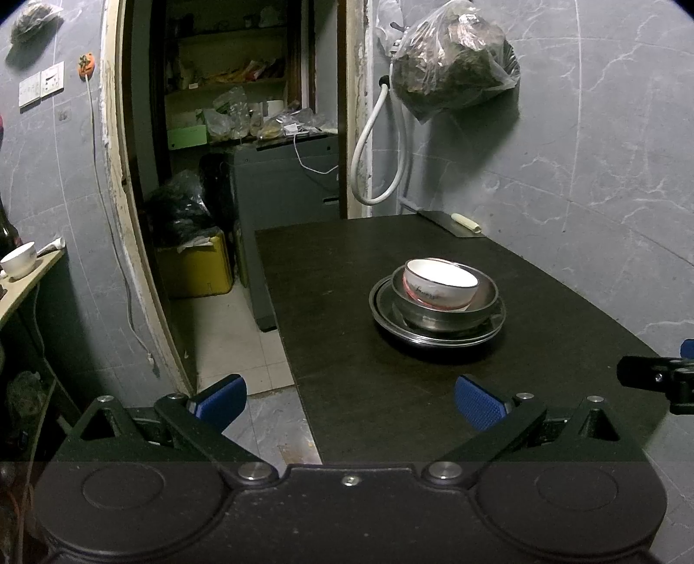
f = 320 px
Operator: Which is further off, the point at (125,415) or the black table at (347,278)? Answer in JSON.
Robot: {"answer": "black table at (347,278)"}
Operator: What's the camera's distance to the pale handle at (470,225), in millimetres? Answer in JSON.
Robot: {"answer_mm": 678}
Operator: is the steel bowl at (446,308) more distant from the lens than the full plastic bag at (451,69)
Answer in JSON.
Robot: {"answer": false}
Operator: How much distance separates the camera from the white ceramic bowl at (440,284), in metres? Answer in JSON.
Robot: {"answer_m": 0.317}
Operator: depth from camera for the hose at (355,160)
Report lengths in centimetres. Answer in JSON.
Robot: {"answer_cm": 77.8}
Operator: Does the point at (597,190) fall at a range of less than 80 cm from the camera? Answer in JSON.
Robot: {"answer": true}
